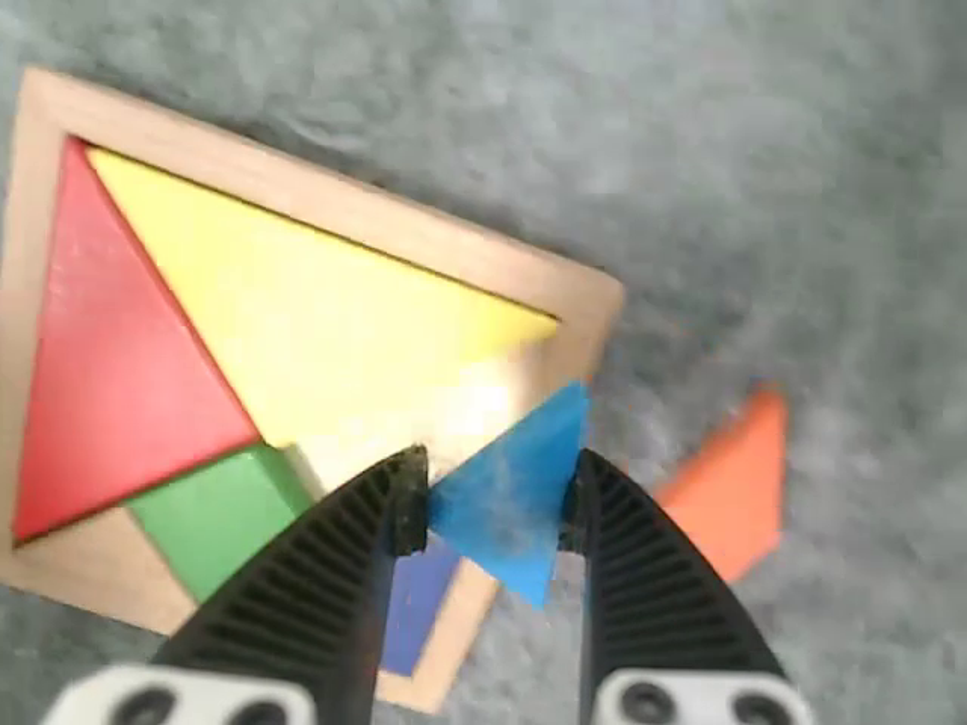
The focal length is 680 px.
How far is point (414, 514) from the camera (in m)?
0.114
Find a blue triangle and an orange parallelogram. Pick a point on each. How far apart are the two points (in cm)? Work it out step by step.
Blue triangle: pixel (514, 500), depth ≈ 11.6 cm
Orange parallelogram: pixel (726, 481), depth ≈ 15.2 cm
Gap across the image ≈ 4.8 cm
Depth gap = 15.2 − 11.6 = 3.6 cm
Total distance = √(gap across the image² + depth gap²) = √(4.8² + 3.6²) = 6.0 cm
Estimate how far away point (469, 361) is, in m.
0.146
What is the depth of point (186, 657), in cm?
7.8
